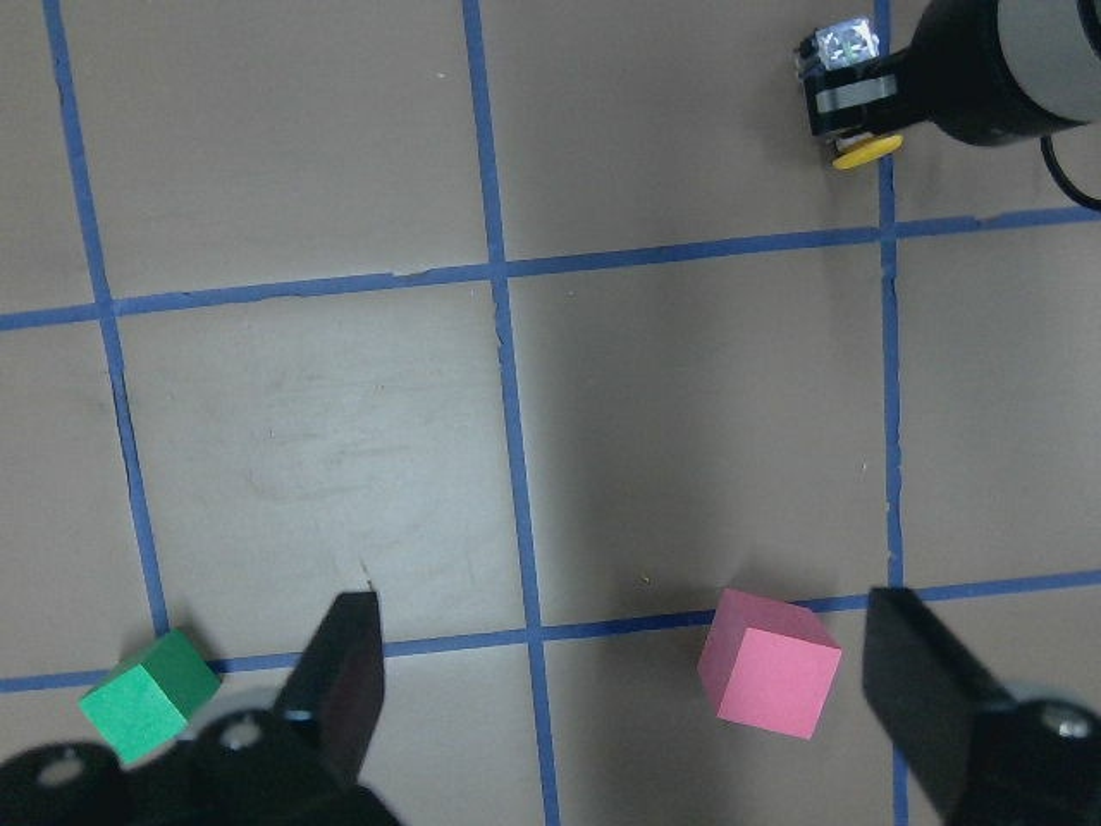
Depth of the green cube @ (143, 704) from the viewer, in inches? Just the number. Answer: 18.8
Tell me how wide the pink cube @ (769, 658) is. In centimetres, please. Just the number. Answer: 7.9
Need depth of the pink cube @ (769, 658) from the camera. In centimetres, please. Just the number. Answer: 47.2
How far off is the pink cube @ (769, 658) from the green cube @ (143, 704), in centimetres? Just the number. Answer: 37.1
